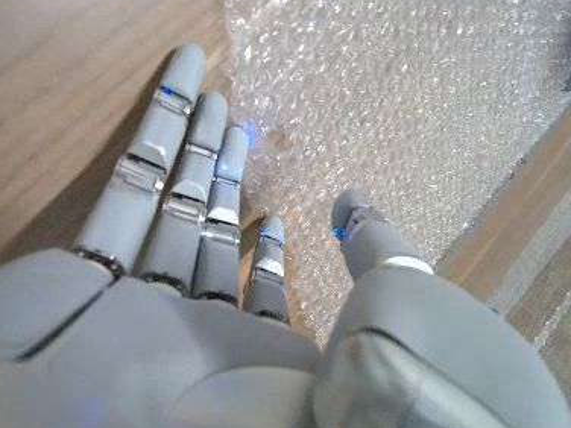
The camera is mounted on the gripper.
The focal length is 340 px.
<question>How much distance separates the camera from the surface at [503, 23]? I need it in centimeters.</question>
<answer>22.0 cm.</answer>
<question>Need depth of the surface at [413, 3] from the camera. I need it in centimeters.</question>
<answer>17.3 cm.</answer>
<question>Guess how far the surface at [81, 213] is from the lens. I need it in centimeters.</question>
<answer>12.0 cm.</answer>
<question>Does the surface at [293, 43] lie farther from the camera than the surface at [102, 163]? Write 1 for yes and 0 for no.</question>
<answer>1</answer>
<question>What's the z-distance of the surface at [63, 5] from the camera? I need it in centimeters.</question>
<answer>9.6 cm.</answer>
